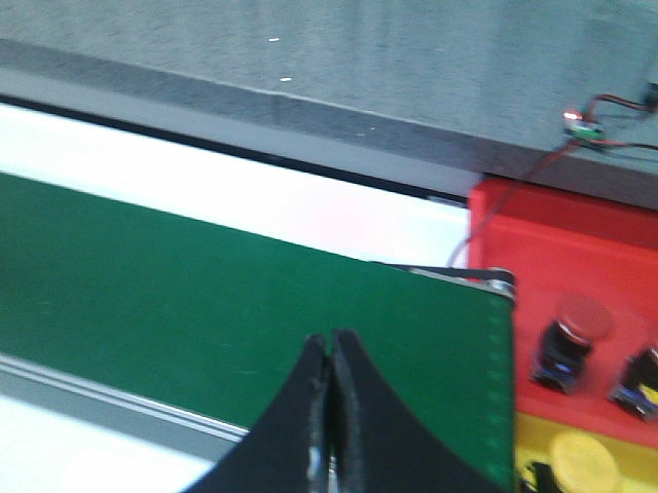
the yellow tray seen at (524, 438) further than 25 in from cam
No.
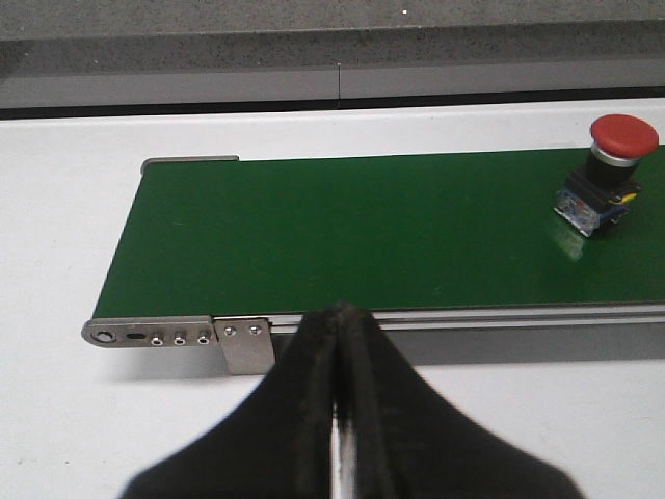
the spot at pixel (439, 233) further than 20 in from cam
No.
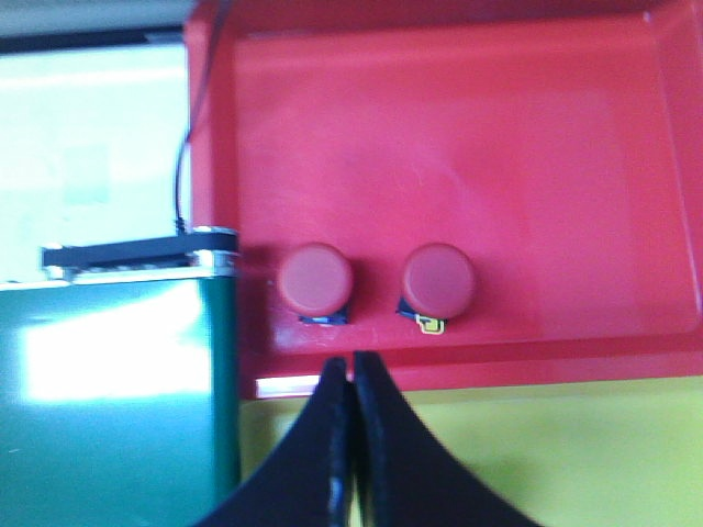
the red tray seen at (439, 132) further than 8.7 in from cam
Yes.
